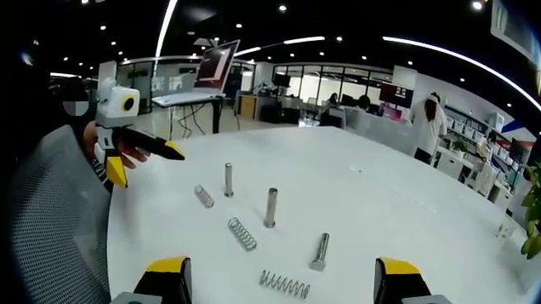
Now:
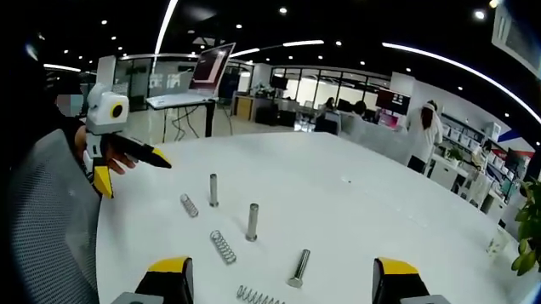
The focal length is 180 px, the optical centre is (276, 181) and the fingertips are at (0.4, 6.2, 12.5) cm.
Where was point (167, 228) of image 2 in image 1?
[181, 220]
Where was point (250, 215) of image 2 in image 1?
[268, 201]
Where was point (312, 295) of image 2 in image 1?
[335, 277]
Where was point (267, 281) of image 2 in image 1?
[289, 265]
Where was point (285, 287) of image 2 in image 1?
[307, 270]
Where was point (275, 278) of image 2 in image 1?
[297, 261]
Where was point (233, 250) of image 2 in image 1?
[253, 236]
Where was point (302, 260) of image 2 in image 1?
[322, 243]
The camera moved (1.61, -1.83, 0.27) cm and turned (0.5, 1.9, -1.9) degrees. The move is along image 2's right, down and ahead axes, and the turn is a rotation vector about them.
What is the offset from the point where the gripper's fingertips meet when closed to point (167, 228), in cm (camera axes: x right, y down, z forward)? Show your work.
Match in image 1: (181, 220)
Lens distortion: too large to triangulate
Depth: about 23.1 cm
Right of the camera: about -16.7 cm
Down from the camera: about 7.1 cm
From the fingertips = (right, down, depth) - fingertips = (-16.7, 7.1, 23.1) - (0.4, 6.2, 12.5) = (-17.1, 0.9, 10.6) cm
Between the fingers? no
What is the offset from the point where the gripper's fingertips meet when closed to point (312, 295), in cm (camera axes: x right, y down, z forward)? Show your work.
Match in image 1: (335, 277)
Lens distortion: too large to triangulate
Depth: about 18.1 cm
Right of the camera: about 4.2 cm
Down from the camera: about 13.5 cm
From the fingertips = (right, down, depth) - fingertips = (4.2, 13.5, 18.1) - (0.4, 6.2, 12.5) = (3.8, 7.3, 5.6) cm
Between the fingers? no
